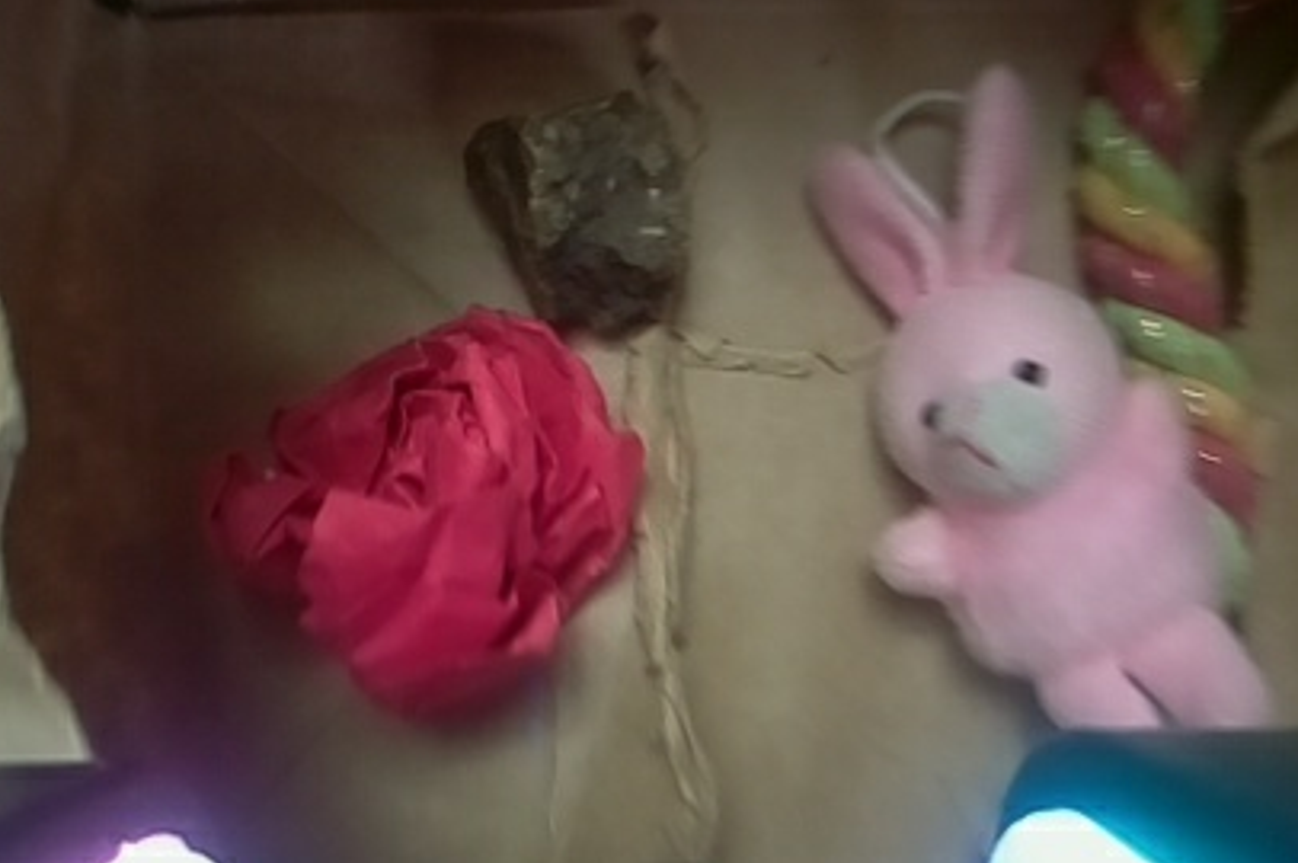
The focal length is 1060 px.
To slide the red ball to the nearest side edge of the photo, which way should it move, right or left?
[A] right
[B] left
[B]
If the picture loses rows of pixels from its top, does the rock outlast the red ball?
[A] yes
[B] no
[B]
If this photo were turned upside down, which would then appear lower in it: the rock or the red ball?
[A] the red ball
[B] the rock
[B]
